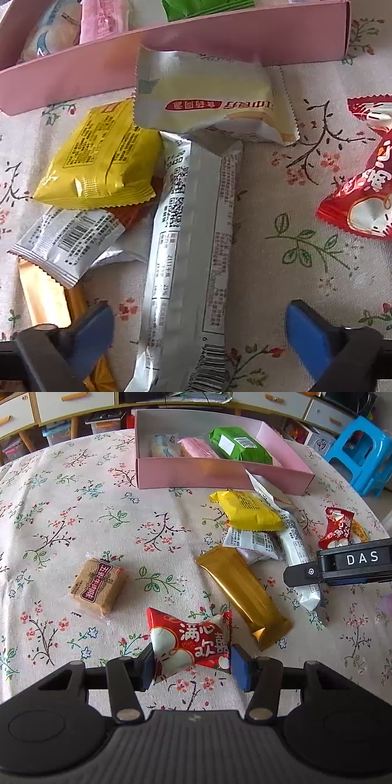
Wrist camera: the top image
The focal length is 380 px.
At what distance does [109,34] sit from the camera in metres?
0.232

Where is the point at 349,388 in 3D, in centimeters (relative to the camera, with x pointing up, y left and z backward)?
(-3.7, -3.0, -6.3)

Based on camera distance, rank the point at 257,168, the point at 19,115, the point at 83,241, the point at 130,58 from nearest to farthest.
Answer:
the point at 83,241, the point at 257,168, the point at 130,58, the point at 19,115

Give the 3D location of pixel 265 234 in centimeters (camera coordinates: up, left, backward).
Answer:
(-1.8, -3.3, -17.6)

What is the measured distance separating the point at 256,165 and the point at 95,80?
0.398ft

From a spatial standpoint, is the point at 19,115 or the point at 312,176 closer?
the point at 312,176

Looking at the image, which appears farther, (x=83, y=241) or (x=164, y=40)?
(x=164, y=40)

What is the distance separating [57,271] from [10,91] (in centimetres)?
15.3

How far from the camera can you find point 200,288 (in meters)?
0.150

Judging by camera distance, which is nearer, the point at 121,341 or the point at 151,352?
the point at 151,352

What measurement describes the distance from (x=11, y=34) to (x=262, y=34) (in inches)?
8.05

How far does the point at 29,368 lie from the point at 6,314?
145mm

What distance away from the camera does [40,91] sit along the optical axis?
0.244 meters

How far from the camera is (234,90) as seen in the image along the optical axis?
7.63 inches

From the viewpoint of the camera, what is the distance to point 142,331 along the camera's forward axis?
14.7cm

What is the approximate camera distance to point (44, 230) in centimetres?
17.6

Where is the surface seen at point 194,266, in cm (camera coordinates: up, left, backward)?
(-2.8, 0.1, -15.2)

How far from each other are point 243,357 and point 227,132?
107 mm

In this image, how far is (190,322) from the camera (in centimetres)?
14.4

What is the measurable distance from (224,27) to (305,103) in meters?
0.061

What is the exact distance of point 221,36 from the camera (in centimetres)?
20.0

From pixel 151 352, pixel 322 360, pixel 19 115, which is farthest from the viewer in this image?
pixel 19 115

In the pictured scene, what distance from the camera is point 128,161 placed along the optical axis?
168 mm
